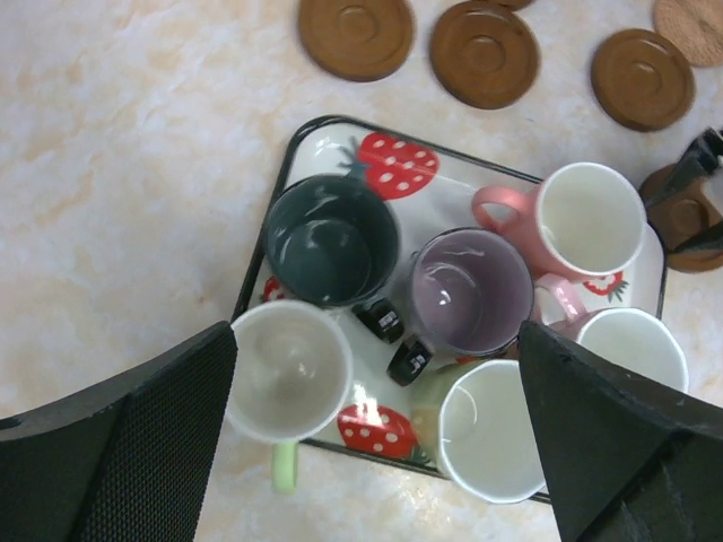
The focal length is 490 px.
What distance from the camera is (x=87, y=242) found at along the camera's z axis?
39.1 centimetres

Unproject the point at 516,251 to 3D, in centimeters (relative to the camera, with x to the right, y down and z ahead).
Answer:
(11.0, -1.4, 34.1)

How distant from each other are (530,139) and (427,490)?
327 millimetres

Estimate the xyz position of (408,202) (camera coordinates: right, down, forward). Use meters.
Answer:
(0.042, -0.060, 0.431)

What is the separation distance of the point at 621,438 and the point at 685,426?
1.7cm

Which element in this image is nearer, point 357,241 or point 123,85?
point 357,241

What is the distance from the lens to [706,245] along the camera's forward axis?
0.39 meters

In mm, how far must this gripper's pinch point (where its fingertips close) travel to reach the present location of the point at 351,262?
236

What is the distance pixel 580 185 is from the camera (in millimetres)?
354

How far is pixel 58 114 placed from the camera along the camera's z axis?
0.41m

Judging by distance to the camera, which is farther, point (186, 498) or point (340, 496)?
point (340, 496)

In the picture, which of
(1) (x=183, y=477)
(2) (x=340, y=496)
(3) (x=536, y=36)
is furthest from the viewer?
(3) (x=536, y=36)

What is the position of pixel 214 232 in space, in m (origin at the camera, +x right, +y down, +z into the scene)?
(-0.121, -0.032, 0.404)

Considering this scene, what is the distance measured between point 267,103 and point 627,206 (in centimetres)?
30.6

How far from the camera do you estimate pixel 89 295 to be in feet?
1.26

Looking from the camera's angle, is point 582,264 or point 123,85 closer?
point 582,264

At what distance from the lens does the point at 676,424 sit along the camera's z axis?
7.3 cm

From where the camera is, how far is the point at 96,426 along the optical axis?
76 millimetres

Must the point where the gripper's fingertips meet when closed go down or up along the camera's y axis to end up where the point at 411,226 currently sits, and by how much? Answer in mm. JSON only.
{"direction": "up", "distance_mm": 58}

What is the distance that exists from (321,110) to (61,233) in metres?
0.24

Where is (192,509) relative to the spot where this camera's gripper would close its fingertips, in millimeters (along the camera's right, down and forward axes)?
(-44, 37, -34)

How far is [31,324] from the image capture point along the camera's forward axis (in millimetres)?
374

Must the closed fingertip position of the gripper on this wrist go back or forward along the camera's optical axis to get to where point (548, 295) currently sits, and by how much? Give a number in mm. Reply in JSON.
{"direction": "forward", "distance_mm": 195}

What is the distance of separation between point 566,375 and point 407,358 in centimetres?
26.0

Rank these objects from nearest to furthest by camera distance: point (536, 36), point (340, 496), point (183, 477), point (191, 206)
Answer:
point (183, 477) < point (340, 496) < point (191, 206) < point (536, 36)

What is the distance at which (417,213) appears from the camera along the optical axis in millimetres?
430
